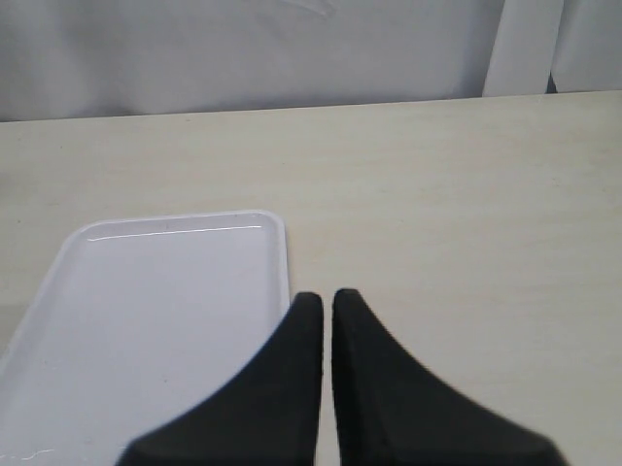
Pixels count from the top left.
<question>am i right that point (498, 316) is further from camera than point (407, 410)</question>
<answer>Yep.</answer>
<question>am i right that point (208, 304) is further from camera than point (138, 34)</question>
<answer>Nope.</answer>
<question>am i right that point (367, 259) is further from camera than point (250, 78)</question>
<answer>Nope.</answer>
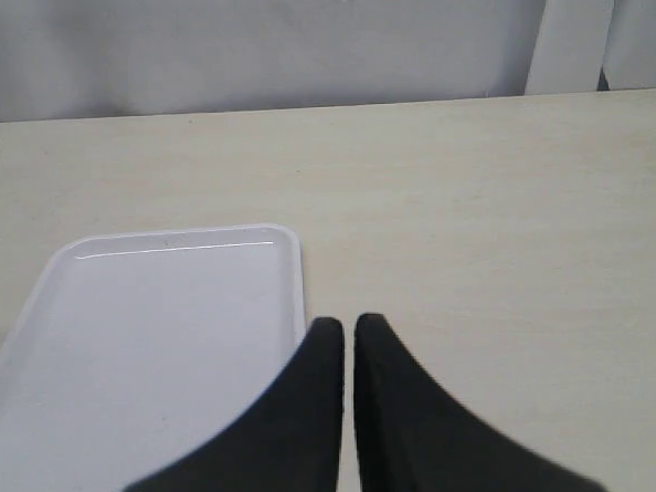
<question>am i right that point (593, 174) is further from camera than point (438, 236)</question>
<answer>Yep.</answer>
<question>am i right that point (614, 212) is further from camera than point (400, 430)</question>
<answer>Yep.</answer>
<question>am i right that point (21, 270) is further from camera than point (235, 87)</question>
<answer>Nope.</answer>
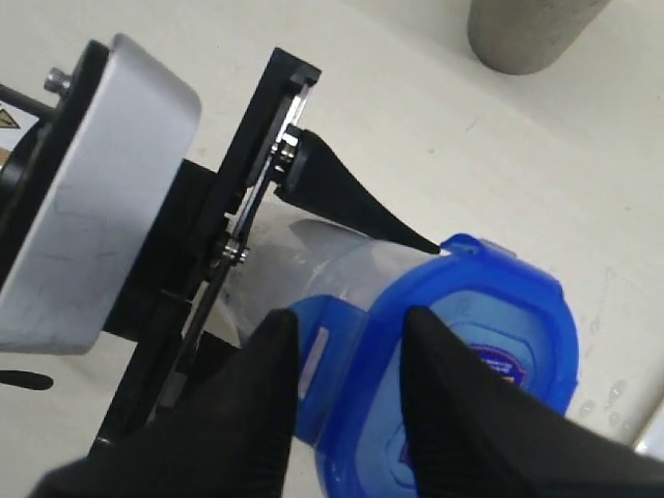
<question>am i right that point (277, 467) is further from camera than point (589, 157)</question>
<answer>Nope.</answer>
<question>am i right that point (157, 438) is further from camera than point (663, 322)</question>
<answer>Nope.</answer>
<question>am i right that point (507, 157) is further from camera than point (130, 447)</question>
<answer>Yep.</answer>
